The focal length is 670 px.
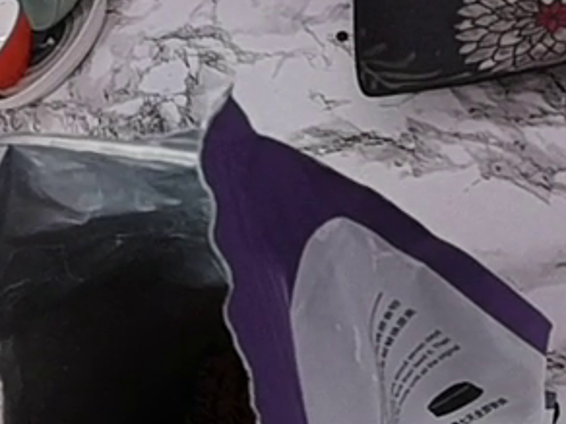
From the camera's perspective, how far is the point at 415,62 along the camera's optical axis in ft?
1.487

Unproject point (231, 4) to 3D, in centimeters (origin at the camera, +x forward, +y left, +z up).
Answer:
(59.5, 4.8, 19.0)

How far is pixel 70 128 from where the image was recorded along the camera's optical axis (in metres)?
0.619

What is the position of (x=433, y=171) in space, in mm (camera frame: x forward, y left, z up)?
(423, -97, 26)

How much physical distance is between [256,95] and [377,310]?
40.8 centimetres

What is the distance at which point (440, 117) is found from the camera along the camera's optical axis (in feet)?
1.442

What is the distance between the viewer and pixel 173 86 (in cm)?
57.6

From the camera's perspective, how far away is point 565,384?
0.327 metres

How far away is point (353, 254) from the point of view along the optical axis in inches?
5.09

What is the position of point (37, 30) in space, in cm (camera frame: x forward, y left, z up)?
(68.0, 26.9, 19.8)

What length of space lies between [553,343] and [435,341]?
0.224 metres

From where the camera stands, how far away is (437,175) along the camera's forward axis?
0.421 meters

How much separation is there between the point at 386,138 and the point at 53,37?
1.389ft

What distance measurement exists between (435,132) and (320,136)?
8.5 cm

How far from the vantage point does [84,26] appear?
0.653 metres

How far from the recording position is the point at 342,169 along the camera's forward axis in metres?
0.456

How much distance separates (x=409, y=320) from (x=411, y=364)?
0.037 feet
